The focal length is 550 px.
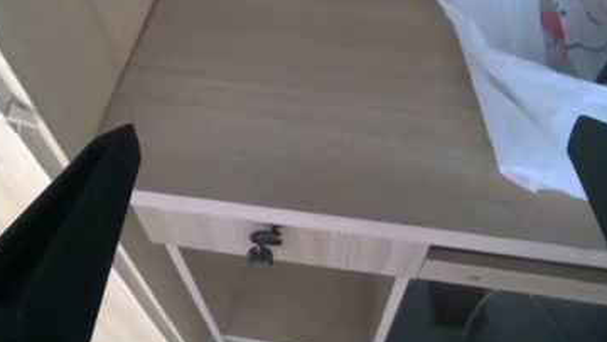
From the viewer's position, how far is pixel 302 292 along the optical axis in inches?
40.43

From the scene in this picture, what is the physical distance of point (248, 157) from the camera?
0.493 metres

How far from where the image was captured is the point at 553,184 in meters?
0.437

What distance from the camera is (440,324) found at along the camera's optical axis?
3.624 ft

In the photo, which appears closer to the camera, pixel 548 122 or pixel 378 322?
pixel 548 122

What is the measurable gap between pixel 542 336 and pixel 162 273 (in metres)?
0.761

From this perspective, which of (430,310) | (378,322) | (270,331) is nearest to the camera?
(378,322)

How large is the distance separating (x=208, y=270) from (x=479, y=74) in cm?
49.0

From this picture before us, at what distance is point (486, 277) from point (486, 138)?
144 mm

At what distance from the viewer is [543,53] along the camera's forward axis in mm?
548

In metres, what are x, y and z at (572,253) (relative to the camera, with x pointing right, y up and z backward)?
(0.215, -0.066, -0.455)

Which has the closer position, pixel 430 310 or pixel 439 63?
pixel 439 63

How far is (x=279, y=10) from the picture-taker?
597mm

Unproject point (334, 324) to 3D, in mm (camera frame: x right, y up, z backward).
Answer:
(54, -270, -996)

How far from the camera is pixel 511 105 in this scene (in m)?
0.459

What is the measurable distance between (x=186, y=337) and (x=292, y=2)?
0.566 m

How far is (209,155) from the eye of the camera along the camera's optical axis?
1.619 feet

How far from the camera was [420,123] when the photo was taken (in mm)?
516

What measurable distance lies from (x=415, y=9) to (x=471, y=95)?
0.416ft

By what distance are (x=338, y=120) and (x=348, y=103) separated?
22 mm

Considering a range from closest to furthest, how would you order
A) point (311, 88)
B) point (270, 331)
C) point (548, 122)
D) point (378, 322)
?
point (548, 122) < point (311, 88) < point (378, 322) < point (270, 331)

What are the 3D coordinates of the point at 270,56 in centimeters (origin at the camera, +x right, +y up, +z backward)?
(-3.3, 11.3, -56.0)
